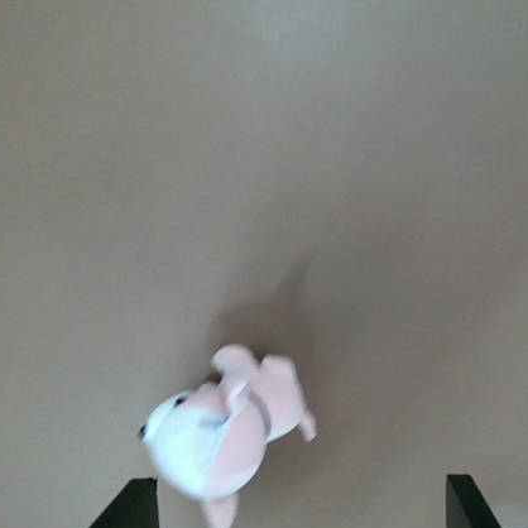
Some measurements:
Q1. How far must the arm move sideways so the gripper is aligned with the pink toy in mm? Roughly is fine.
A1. Left: 98 millimeters.

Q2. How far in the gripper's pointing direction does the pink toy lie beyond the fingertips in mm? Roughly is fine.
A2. 254 millimeters.

